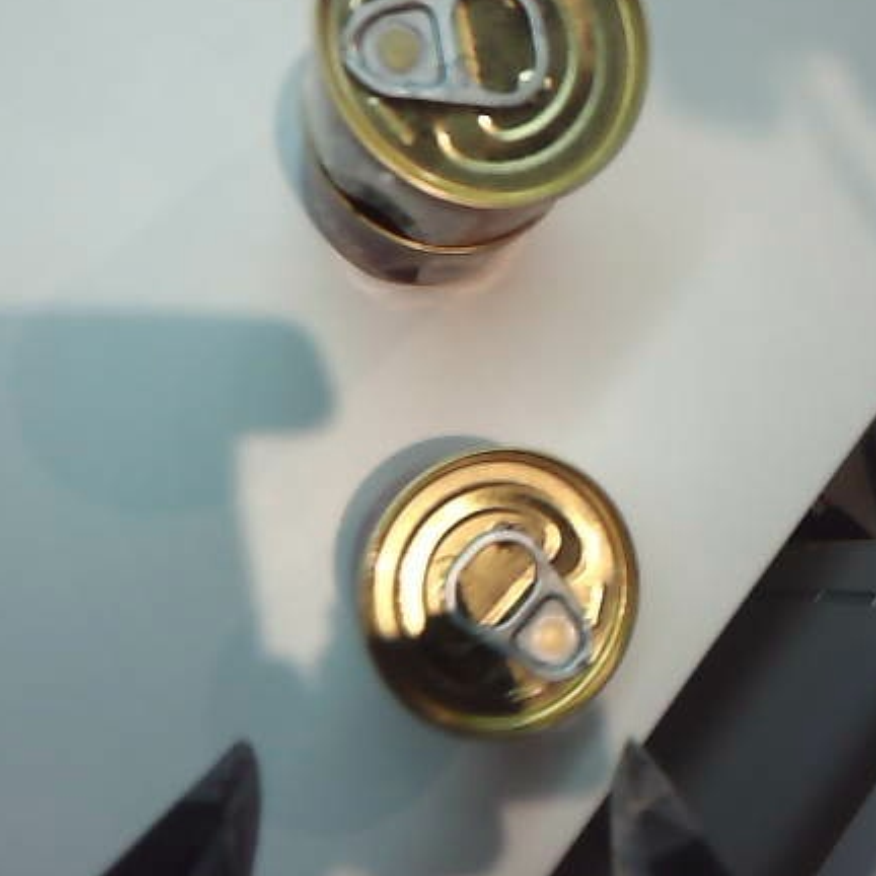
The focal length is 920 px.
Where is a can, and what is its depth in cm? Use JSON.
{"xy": [497, 564], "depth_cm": 17.6}
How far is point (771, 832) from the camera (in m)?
0.466
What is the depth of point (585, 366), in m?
0.220
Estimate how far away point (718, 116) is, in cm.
23.4
